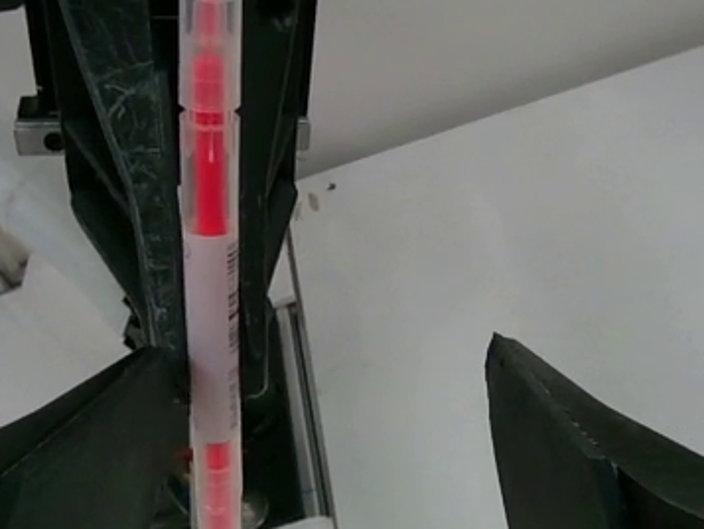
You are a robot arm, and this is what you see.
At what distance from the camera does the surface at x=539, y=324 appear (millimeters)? About 560 mm
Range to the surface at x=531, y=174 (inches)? About 26.9 in
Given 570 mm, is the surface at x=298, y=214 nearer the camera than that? No
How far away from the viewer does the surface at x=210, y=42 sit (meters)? About 0.124 m
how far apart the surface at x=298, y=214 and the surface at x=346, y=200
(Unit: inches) About 1.8 in
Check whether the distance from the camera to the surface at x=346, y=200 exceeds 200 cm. No
